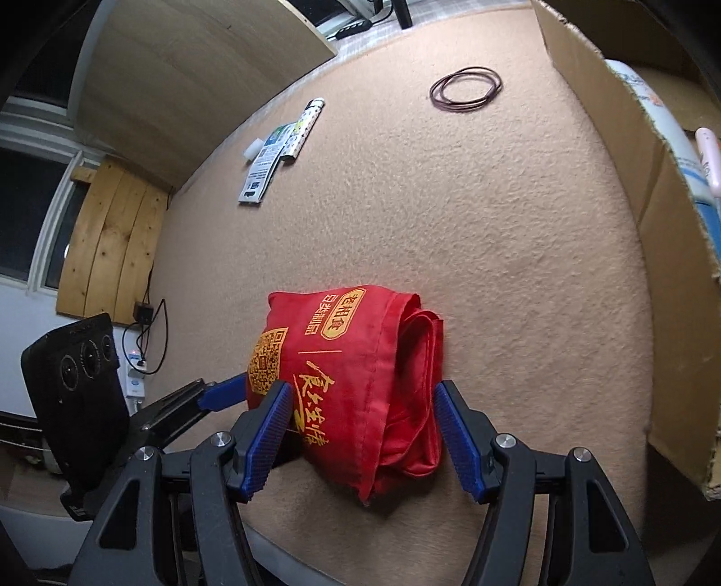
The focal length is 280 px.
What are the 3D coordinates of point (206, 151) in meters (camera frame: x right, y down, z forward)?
(-0.332, -0.344, 0.453)

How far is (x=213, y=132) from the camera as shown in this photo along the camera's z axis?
1.326 feet

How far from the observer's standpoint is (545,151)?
4.35 inches

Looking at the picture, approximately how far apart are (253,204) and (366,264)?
185 millimetres

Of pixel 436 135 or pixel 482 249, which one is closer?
pixel 482 249

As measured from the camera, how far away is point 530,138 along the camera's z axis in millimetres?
116

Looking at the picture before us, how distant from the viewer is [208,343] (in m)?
0.285

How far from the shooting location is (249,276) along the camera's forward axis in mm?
250

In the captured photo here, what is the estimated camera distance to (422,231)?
0.496ft

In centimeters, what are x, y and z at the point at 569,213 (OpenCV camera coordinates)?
(10.2, -4.9, 10.3)

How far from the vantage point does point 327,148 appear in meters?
0.216

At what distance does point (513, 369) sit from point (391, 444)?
64 millimetres

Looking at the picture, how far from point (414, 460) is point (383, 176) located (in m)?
0.171

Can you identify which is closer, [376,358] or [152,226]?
[376,358]

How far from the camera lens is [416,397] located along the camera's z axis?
4.54 inches

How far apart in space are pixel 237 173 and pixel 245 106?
0.164m

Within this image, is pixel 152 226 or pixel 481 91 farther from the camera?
pixel 152 226

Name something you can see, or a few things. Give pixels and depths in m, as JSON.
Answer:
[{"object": "folded red bag", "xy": [352, 383], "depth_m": 0.112}]
